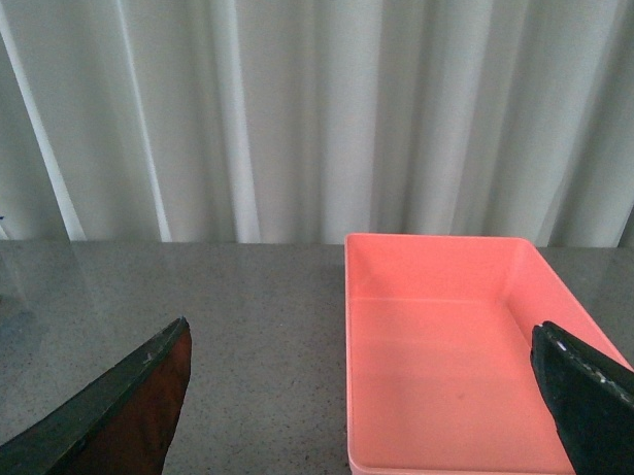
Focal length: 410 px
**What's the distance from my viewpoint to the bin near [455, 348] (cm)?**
Approximately 48.8 cm.

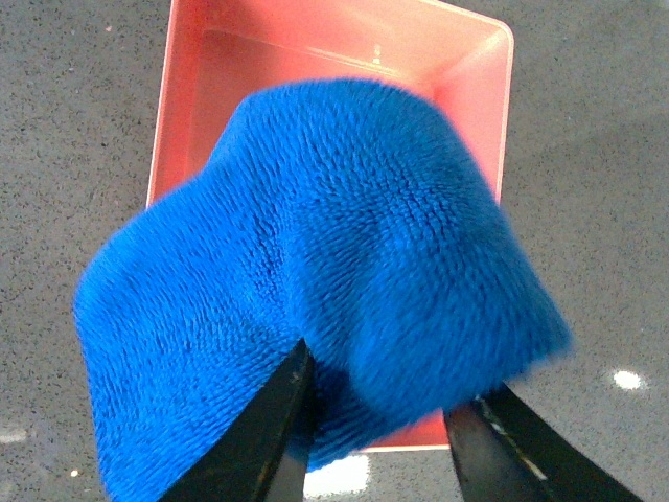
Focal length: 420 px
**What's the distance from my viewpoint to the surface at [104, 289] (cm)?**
Approximately 12.7 cm.

